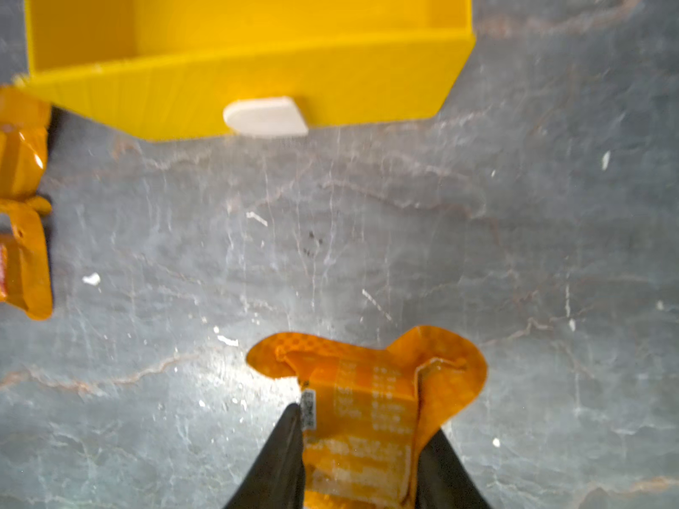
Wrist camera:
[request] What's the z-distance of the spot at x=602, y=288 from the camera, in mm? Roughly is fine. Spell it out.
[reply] One hundred fifty-four millimetres
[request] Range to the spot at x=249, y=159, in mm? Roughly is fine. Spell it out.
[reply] One hundred eighty millimetres
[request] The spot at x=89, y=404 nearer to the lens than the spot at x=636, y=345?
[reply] No
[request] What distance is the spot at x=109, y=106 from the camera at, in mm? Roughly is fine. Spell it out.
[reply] One hundred forty-one millimetres
